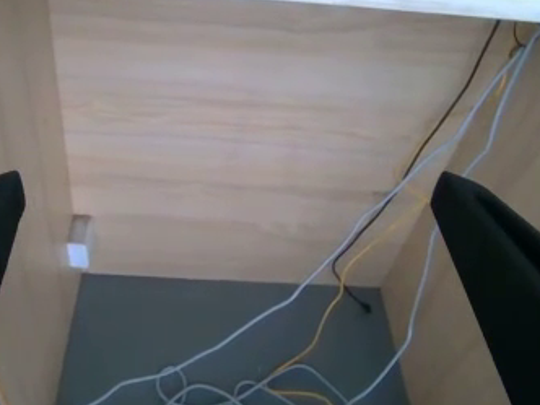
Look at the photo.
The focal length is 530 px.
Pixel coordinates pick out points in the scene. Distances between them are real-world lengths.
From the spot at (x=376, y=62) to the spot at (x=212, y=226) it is 49.1 centimetres.
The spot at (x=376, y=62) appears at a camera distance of 96.3 centimetres.
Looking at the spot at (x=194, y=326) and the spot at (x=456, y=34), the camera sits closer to the spot at (x=456, y=34).
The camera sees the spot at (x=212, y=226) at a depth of 121.7 centimetres.
